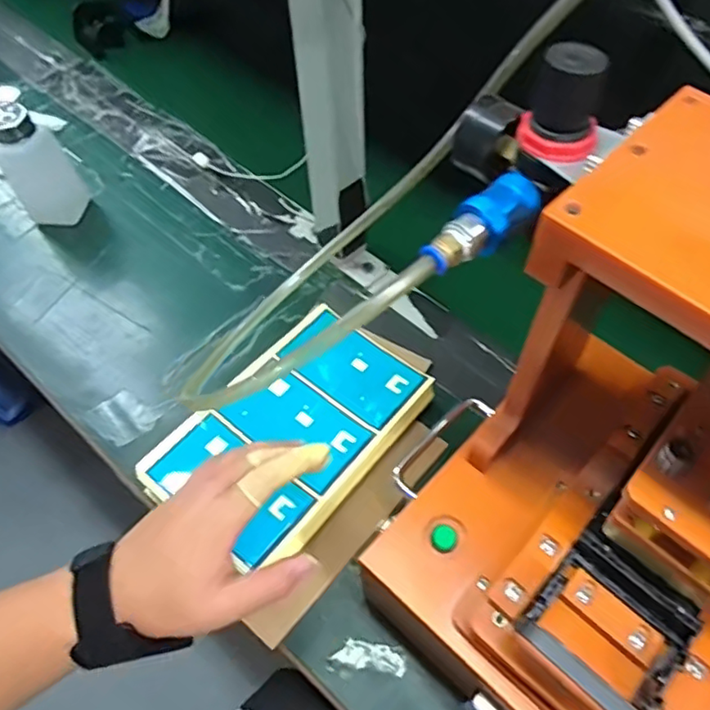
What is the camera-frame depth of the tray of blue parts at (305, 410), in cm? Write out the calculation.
Opposite edges: (415, 368), (239, 570)
Physical size parallel to the image plane ≈ 24.1 cm
Apparent size = sqrt((415 - 239)^2 + (570 - 368)^2) = 268 px
Focal length ≈ 590 px
Distance = focal length * physical size / apparent size = 590 * 24.1 / 268 = 53.1 cm
